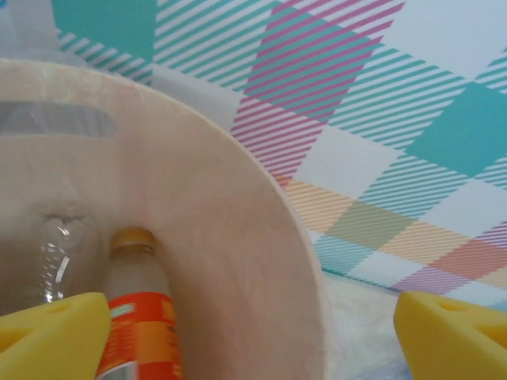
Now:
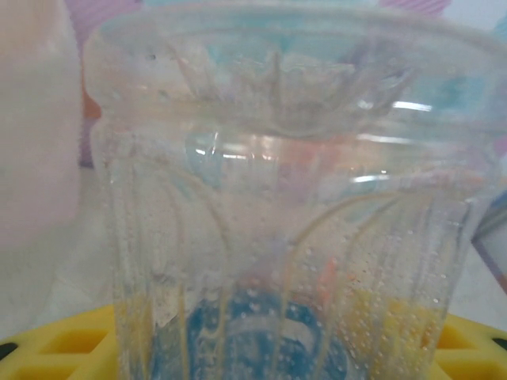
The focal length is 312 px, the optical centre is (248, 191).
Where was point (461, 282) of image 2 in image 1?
out of view
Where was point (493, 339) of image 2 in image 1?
on the gripper
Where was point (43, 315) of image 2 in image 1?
out of view
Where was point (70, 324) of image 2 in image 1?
on the gripper
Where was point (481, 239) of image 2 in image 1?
out of view
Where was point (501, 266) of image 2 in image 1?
out of view
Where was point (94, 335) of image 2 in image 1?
on the gripper
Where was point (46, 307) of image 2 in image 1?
out of view
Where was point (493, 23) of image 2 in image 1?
out of view
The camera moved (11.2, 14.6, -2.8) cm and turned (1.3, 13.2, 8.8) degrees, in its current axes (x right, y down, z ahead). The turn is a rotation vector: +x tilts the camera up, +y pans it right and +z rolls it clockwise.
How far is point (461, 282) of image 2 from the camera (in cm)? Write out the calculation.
In image 1: out of view, so can't triangulate
Estimated depth ~ 64.0 cm
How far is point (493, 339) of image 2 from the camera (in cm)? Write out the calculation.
In image 1: it moves with the camera, so can't triangulate
Estimated depth ~ 6.2 cm
